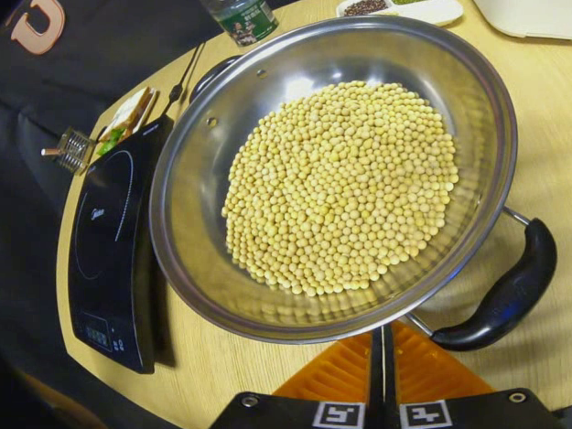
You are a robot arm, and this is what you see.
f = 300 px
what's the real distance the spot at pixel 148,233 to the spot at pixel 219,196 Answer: about 11 cm
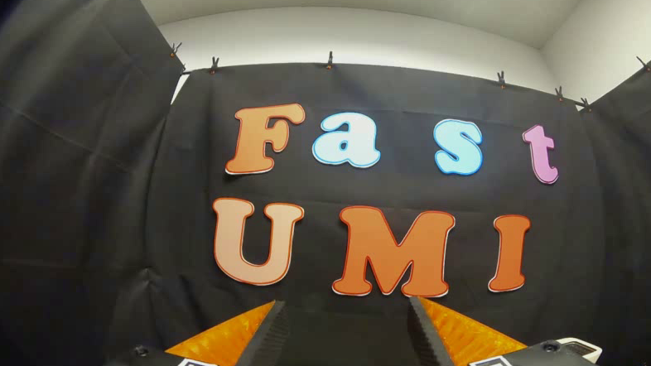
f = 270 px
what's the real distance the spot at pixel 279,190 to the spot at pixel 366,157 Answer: about 31 cm
